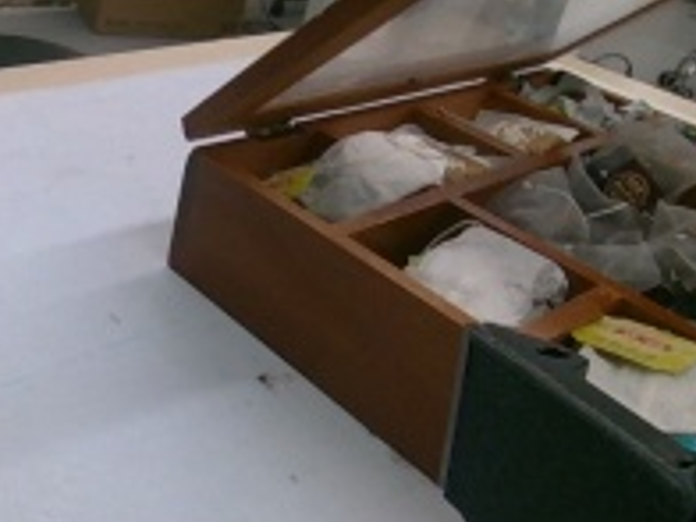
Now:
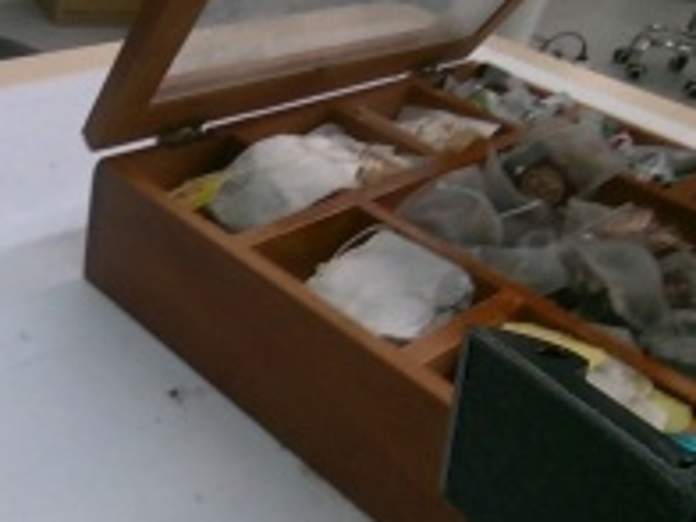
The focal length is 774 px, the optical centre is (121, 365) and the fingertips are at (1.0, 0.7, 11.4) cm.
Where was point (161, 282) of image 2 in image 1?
[252, 269]
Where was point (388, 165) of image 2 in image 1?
[471, 164]
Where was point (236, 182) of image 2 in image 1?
[325, 175]
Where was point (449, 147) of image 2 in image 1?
[531, 149]
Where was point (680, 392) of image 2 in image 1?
out of view
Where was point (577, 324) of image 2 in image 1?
[675, 321]
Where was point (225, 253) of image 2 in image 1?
[324, 240]
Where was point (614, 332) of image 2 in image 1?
out of view
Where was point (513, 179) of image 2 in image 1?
[597, 182]
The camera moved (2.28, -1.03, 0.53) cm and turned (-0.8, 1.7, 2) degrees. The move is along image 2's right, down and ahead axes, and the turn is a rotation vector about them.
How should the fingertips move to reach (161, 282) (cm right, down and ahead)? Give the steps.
Match in image 1: (252, 269)
Lens distortion: small
Without the rotation = (252, 269) rotated by (0.8, -1.7, -2) degrees = (225, 254)
Shift in x = 225 - 161 = 64 px
Pixels from centre = 225 - 121 = 104 px
Depth = (focal length * move right - pixels from centre * move ahead) / shift = (774 * 2.28 - 104 * 0.53) / 64 = (1764.72 - 55.12) / 64 = 1709.6 / 64 = 26.7 cm
Right of the camera = (x - centre x) * depth / focal length = (161 - 121) * 26.7 / 774 = 1.4 cm
Down from the camera = (y - centre y) * depth / focal length = (282 - 365) * 26.7 / 774 = -2.9 cm
Offset = (right, down, depth) - fingertips = (1.4, -2.9, 26.7) - (1.0, 0.7, 11.4) = (0.4, -3.6, 15.3) cm
Would the fingertips close on that exact spot? no
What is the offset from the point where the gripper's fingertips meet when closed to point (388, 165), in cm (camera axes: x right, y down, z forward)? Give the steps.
Match in image 1: (471, 164)
Lens distortion: small
Without the rotation = (471, 164) rotated by (0.8, -1.7, -2) degrees = (438, 143)
Shift in x = 438 - 388 = 50 px
Pixels from centre = 438 - 121 = 317 px
Depth = (focal length * move right - pixels from centre * move ahead) / shift = (774 * 2.28 - 317 * 0.53) / 50 = (1764.72 - 168.01) / 50 = 1596.71 / 50 = 31.9 cm
Right of the camera ≈ 11.1 cm
Down from the camera ≈ -8.3 cm
Offset = (right, down, depth) - fingertips = (11.1, -8.3, 31.9) - (1.0, 0.7, 11.4) = (10.1, -9.0, 20.5) cm
Would the fingertips close on that exact spot? no
